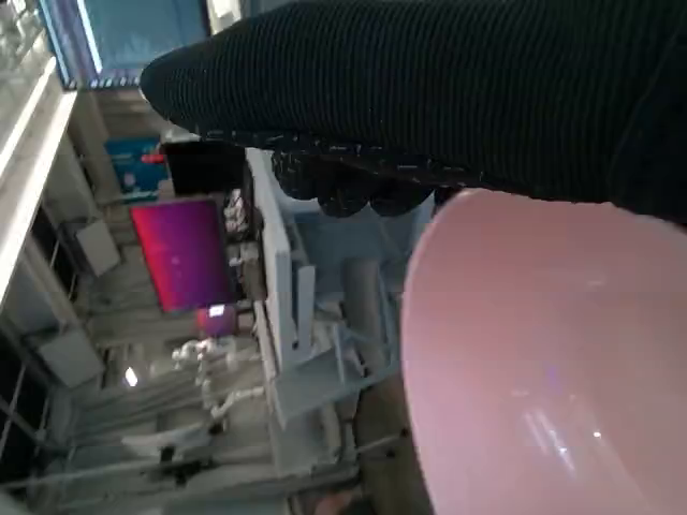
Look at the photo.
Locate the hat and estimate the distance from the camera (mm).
I don't see any hat in this image.
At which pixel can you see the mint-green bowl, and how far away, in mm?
I don't see a mint-green bowl.
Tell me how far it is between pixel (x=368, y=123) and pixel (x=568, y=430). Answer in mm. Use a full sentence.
The 3D distance between pixel (x=368, y=123) and pixel (x=568, y=430) comes to 214 millimeters.
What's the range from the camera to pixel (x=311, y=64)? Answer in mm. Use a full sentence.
Pixel (x=311, y=64) is at a depth of 65 millimeters.
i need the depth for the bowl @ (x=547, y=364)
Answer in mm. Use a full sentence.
The bowl @ (x=547, y=364) has a depth from the camera of 218 millimeters.
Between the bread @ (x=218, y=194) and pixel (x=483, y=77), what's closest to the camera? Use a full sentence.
I can't tell, because I don't see any bread.
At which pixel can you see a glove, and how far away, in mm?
(x=451, y=86), 57 millimeters
